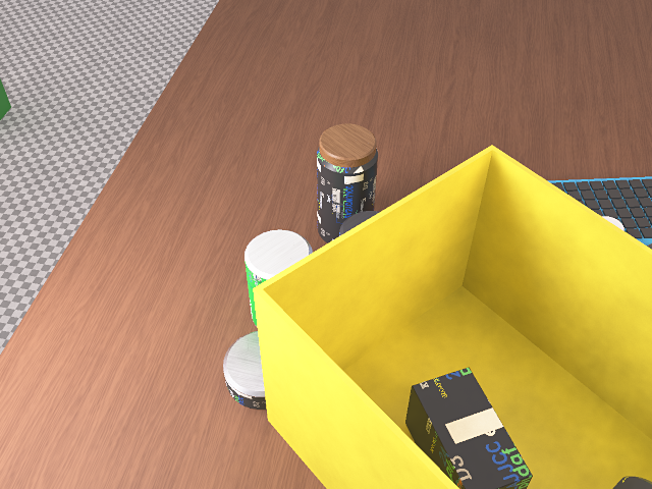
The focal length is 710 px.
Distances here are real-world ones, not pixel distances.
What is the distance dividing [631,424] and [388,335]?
276 millimetres

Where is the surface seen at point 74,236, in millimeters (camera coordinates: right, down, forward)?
(-329, -10, 936)

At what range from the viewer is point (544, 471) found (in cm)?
71.1

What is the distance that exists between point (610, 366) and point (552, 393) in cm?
7.3

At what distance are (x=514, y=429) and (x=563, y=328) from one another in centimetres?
12.1

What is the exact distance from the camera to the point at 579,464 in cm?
71.6

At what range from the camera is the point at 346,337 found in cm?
75.0

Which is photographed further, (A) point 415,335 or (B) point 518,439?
(A) point 415,335

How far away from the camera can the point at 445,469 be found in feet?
2.16

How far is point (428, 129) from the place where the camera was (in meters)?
1.09

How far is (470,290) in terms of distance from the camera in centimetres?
86.8

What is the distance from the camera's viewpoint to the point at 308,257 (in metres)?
0.62

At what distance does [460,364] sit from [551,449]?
13.2 cm

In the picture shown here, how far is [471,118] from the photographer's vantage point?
3.655 ft

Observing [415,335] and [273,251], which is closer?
[273,251]

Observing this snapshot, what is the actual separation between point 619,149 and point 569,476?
0.56 metres

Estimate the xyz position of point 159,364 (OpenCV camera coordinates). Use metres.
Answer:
(-0.187, 0.135, 0.802)

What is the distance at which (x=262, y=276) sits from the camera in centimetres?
75.0

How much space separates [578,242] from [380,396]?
265 mm

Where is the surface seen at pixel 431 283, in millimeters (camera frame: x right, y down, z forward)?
(121, 45, 812)
